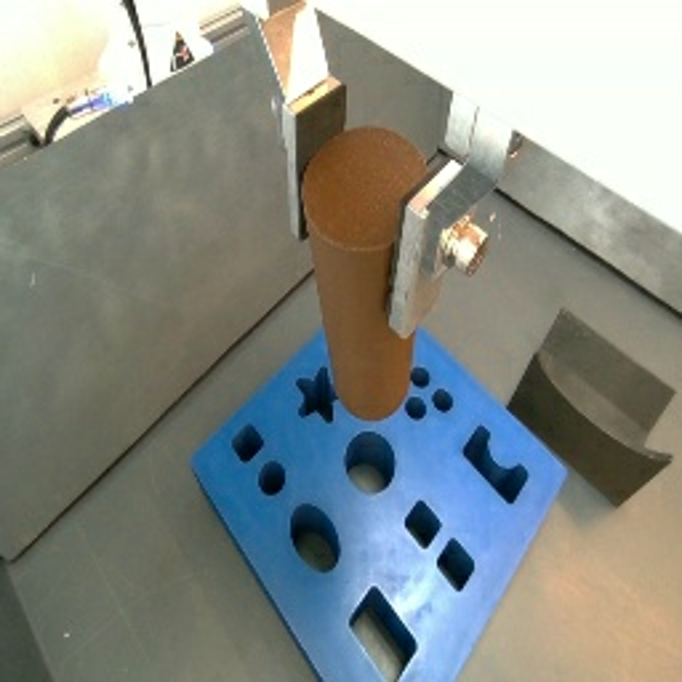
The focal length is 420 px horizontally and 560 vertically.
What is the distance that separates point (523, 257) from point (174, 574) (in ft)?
1.607

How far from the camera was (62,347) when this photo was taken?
0.364 m

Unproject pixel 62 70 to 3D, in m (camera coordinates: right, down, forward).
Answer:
(-0.429, -0.325, 0.655)

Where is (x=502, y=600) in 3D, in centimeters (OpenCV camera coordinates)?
(14.4, 16.3, 35.1)

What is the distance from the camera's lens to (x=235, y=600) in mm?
346

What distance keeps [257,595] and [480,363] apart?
29.3 cm

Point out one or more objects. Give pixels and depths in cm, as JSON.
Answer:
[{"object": "blue block", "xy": [281, 510], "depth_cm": 33.2}, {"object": "tall brown peg", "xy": [368, 297], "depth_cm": 13.9}]

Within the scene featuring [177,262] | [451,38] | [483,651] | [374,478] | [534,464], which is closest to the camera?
[451,38]

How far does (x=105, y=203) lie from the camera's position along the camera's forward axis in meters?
0.382

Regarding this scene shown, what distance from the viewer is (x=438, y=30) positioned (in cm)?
7.8

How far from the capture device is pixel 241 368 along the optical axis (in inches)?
17.81

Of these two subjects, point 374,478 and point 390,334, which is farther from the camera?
point 374,478

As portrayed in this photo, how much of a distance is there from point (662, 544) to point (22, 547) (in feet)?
1.855

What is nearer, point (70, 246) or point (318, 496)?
point (318, 496)

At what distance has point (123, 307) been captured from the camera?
395 mm

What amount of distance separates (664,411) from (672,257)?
5.64 inches

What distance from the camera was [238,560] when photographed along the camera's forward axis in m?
0.361

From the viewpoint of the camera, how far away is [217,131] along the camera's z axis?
43.9 centimetres
